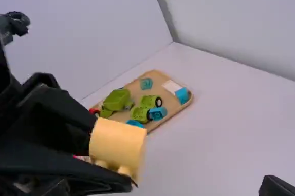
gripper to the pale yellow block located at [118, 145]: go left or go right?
Left.
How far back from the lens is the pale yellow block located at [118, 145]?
Around 120 mm.
